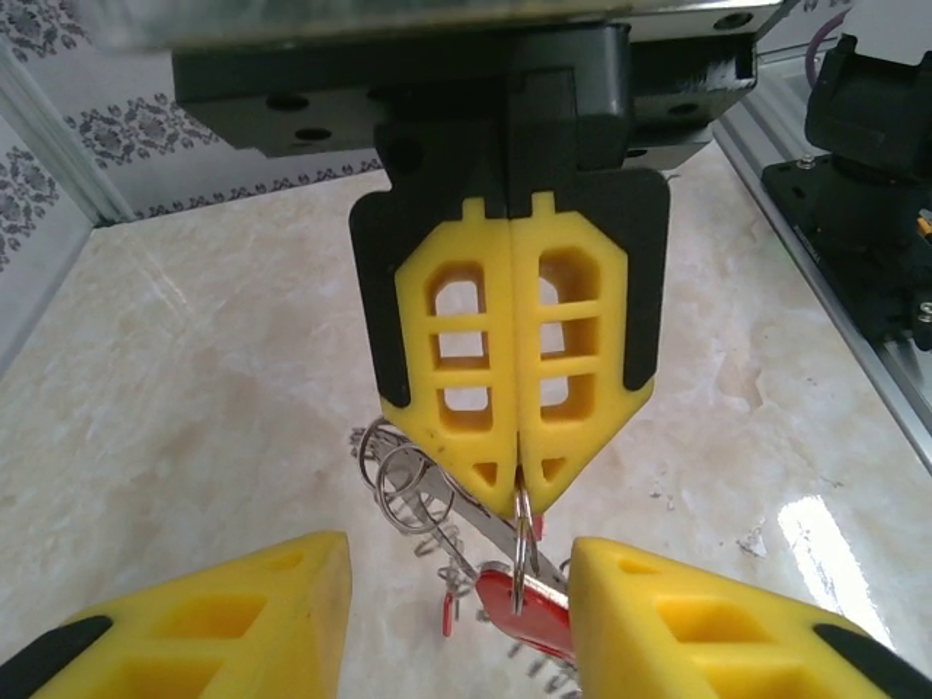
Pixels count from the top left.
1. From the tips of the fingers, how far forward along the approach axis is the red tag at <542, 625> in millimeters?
16 mm
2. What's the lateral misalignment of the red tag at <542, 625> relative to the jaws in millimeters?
right by 18 mm
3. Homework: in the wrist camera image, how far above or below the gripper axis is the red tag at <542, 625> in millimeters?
down by 35 mm
